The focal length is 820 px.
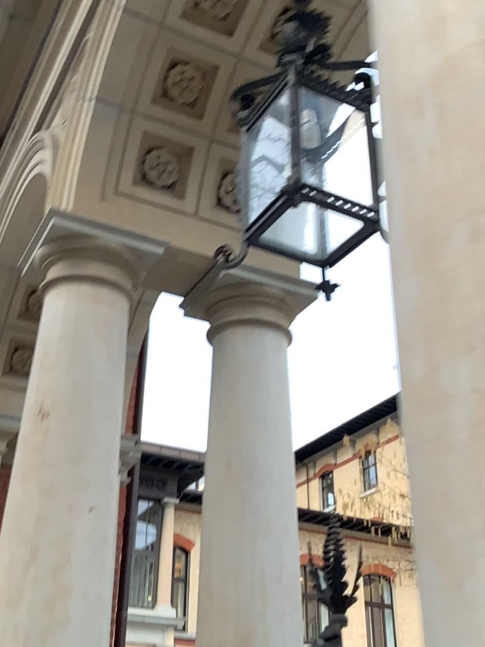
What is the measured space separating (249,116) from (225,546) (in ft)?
4.95

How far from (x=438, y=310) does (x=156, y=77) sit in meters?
2.75

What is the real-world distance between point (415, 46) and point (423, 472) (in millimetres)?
599

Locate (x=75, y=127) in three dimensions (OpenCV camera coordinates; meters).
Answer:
(-0.70, -0.82, 3.40)

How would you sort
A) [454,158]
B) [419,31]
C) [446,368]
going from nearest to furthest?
[446,368], [454,158], [419,31]

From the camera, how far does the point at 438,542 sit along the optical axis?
2.79 ft

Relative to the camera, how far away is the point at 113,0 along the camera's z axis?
3.28 metres

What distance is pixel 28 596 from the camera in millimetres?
2598

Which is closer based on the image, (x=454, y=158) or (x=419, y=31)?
(x=454, y=158)

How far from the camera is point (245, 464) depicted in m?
3.10

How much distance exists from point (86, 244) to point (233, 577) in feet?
4.44

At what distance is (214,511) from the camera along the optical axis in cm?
307

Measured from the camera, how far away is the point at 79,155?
131 inches

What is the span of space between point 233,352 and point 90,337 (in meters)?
0.61

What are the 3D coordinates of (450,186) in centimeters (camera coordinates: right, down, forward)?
(25, -16, 98)

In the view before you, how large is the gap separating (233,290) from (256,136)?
2.93 feet

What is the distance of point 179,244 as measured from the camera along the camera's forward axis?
11.1 ft

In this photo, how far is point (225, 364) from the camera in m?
3.32

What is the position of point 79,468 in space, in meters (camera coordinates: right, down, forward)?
(-0.55, 0.49, 2.78)

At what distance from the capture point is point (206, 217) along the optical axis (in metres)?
3.49

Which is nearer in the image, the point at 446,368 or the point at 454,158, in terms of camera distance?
the point at 446,368

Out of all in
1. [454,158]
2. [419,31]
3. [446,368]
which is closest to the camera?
[446,368]
